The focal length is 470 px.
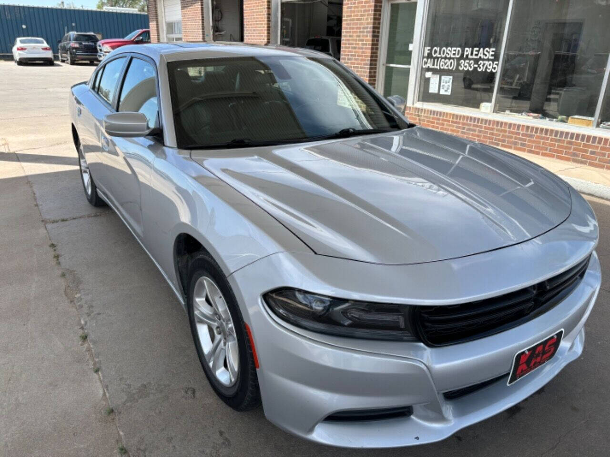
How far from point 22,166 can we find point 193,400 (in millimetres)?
5858

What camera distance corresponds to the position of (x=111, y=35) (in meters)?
35.8

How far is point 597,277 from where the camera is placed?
2.26 metres

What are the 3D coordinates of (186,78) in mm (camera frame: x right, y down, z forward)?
(-743, -941, 2969)

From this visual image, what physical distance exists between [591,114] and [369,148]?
210 inches

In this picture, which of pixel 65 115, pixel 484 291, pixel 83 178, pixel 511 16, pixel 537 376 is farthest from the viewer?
pixel 65 115

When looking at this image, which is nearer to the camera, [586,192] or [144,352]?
[144,352]

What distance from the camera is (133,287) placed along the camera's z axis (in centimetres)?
349

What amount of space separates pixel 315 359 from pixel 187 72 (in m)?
2.15

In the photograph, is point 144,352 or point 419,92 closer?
point 144,352

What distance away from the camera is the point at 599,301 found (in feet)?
10.9

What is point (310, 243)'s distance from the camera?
177 cm

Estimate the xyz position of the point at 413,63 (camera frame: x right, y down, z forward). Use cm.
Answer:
(198, -302, 863)

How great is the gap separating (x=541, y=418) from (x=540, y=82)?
20.7ft

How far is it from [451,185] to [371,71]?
24.6 ft

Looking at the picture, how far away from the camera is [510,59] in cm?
736

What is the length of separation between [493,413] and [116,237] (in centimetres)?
358

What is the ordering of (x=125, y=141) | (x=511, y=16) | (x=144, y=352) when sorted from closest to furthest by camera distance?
1. (x=144, y=352)
2. (x=125, y=141)
3. (x=511, y=16)

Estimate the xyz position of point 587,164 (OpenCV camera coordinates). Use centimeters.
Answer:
(382, -86, 639)

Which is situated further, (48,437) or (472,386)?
(48,437)

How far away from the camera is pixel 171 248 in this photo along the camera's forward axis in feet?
8.39

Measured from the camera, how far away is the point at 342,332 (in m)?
1.65

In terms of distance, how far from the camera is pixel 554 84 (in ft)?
23.1
